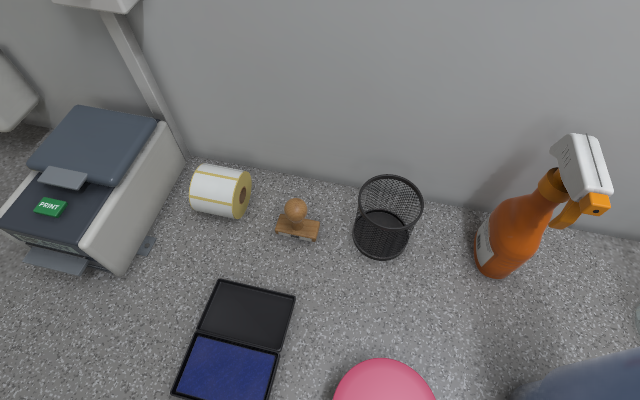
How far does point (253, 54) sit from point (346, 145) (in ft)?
0.566

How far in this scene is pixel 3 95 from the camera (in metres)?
0.504

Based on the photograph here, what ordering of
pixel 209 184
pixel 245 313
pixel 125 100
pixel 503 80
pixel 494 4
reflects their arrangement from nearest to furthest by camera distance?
1. pixel 494 4
2. pixel 503 80
3. pixel 245 313
4. pixel 209 184
5. pixel 125 100

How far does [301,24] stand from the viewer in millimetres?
364

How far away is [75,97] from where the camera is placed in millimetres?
554

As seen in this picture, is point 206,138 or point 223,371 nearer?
point 223,371

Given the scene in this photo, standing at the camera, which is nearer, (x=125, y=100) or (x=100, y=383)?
(x=100, y=383)

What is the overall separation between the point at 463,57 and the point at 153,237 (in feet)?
1.525

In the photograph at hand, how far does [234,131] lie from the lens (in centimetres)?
53.3

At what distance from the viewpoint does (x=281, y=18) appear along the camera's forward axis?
36.4 cm

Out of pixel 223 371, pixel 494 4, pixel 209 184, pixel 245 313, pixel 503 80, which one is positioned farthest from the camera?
pixel 209 184

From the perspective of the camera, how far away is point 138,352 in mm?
438

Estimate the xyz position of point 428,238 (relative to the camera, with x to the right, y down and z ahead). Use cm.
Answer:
(16.0, 5.7, 52.4)

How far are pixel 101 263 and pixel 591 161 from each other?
1.789ft

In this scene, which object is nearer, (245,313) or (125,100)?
(245,313)

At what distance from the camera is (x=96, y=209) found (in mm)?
432

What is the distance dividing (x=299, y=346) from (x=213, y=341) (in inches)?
4.14

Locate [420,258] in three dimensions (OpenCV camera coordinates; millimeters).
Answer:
(144, 84, 507)

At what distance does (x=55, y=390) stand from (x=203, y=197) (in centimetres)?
28.1

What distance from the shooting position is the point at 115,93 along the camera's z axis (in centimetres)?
52.3

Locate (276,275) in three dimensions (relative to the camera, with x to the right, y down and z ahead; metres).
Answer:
(-0.060, 0.105, 0.492)

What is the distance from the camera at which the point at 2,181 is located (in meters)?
0.576

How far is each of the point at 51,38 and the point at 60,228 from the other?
0.824ft
